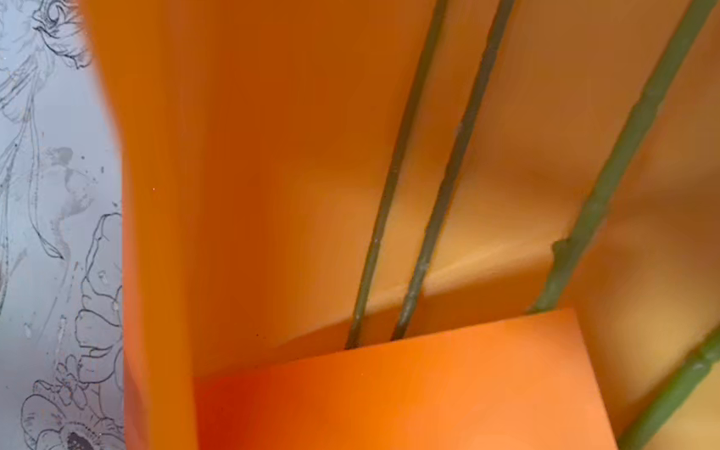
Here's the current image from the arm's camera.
How far are pixel (612, 79) and pixel (471, 340) from each other?
A. 7.6 cm
B. 5.2 cm
A
Which one's further back, pixel (62, 330) or pixel (588, 111)?
A. pixel (62, 330)
B. pixel (588, 111)
A
What's the range from the camera to pixel (424, 282)?
A. 39.9 cm
B. 3.9 cm
C. 18.4 cm
D. 8.5 cm
C
